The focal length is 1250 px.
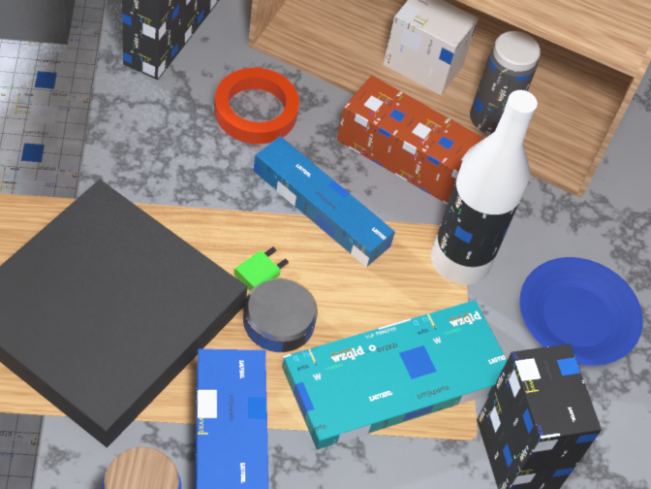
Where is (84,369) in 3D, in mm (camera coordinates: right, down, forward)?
(-263, 136, 1352)

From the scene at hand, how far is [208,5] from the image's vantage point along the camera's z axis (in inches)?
67.25

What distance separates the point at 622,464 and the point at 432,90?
56.1cm

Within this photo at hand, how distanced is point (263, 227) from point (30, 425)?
0.857 metres

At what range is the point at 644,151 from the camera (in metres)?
1.683

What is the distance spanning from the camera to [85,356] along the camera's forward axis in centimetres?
136.1

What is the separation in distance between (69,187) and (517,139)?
1.353 m

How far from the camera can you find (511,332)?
1.500m

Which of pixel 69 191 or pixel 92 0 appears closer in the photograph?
pixel 69 191

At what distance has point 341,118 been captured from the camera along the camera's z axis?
5.223 ft

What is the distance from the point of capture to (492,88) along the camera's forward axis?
1.584m

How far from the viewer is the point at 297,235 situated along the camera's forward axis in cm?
153.9

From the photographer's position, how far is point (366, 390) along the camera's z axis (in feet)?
4.601

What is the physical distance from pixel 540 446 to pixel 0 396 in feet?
1.927

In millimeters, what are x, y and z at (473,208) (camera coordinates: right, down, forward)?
(166, -41, 1405)

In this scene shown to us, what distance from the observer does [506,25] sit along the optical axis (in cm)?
177.2

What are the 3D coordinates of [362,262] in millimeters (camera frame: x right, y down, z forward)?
(46, 22, 1523)

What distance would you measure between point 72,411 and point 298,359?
0.259 meters

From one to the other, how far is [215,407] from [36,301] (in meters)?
0.246
